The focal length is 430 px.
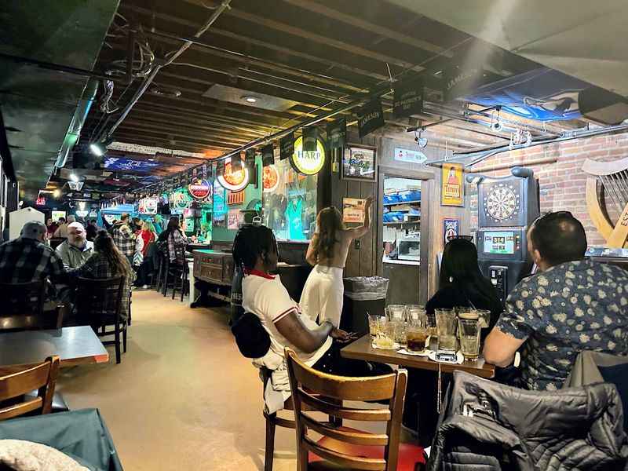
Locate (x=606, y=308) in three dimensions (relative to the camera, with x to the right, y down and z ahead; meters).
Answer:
(1.27, 0.32, 1.86)

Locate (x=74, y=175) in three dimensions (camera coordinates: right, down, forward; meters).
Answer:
(-4.69, -1.17, 8.34)

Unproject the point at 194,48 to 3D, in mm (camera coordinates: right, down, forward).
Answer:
(-1081, -1690, 3855)

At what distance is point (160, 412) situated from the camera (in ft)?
11.4

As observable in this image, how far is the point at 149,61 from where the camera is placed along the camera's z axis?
3.70m

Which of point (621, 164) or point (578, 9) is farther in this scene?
point (621, 164)

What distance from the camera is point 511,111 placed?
4.09 m

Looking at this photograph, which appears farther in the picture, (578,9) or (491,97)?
(491,97)

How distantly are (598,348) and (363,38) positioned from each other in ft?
9.70

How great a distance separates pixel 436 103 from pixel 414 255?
5088mm

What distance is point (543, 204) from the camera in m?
6.52

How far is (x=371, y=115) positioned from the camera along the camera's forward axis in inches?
182

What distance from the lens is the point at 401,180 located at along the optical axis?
1007 centimetres

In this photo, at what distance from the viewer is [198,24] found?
3436 millimetres

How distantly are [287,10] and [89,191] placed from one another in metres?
17.0

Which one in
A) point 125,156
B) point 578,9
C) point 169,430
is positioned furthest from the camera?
point 125,156

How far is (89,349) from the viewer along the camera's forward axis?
234cm

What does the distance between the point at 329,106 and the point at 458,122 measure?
1942mm

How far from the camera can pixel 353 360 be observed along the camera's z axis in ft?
9.30

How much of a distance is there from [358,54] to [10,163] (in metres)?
6.57

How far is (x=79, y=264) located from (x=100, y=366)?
2095 mm

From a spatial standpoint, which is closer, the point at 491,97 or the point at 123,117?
the point at 491,97

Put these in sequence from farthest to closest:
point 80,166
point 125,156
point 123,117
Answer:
1. point 125,156
2. point 80,166
3. point 123,117
